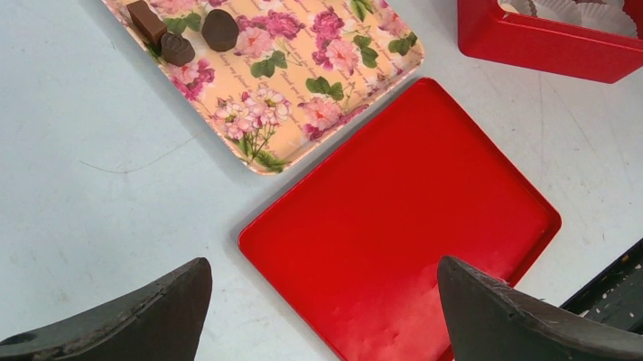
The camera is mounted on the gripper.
1. Suppose a robot drags the red lid a little to the left. Relative to the image, is that away from the centre or toward the centre?
[A] away from the centre [B] toward the centre
[B] toward the centre
2. The red lid should sit in the middle of the final image. Adding canvas is not allowed, only trimming: which side, right or left?
[A] left [B] right
[A] left
